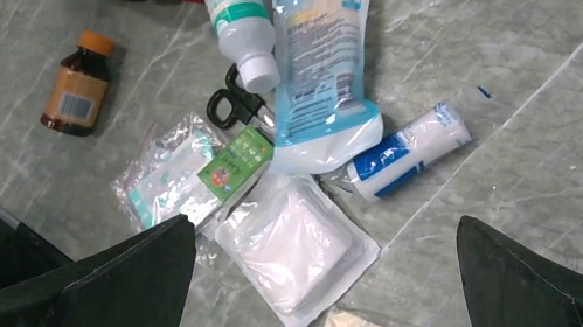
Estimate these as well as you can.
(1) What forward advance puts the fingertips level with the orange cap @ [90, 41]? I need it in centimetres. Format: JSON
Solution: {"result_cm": 28.5}
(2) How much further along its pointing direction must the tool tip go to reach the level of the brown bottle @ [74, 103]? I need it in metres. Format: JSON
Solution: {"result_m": 0.238}
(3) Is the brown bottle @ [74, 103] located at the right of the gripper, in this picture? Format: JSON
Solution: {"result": false}
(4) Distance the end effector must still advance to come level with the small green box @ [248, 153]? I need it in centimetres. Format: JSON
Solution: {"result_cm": 15.6}
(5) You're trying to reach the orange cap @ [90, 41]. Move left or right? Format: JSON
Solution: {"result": "left"}
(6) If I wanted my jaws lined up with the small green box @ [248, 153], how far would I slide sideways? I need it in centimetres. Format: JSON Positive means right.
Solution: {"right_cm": -6.9}
